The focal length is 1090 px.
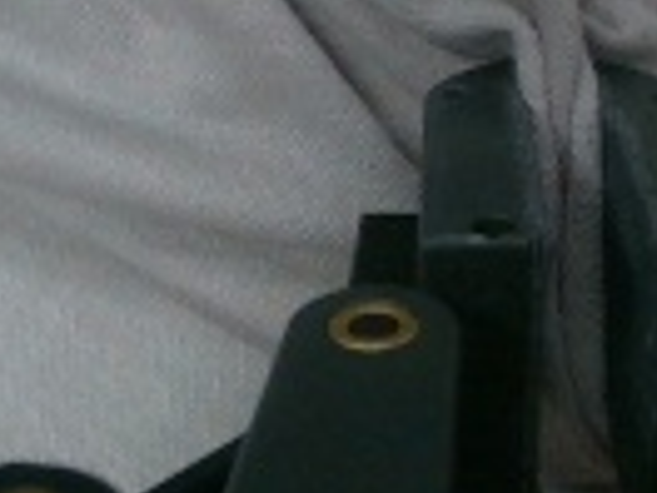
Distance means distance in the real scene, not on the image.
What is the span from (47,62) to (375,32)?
3.2cm

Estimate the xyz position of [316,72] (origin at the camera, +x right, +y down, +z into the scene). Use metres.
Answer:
(-0.001, -0.017, 0.102)

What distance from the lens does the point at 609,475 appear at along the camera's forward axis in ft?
0.29

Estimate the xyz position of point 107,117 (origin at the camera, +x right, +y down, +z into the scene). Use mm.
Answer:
(-20, -12, 103)

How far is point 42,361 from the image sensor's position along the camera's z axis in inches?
3.90

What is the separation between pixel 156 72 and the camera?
0.341ft

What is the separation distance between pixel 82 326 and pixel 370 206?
0.03 metres

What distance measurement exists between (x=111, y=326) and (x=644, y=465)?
0.156 feet

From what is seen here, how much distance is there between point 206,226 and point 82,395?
1.8 cm

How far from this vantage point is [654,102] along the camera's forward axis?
90mm

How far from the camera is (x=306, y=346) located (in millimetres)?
70

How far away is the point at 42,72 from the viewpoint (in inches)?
4.15

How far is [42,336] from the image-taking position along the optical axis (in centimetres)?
10.0

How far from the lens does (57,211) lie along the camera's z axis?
0.10 metres

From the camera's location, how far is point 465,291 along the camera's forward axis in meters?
0.08

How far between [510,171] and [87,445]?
4.3 cm

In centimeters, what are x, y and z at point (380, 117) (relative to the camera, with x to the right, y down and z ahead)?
(0.5, -1.2, 10.3)
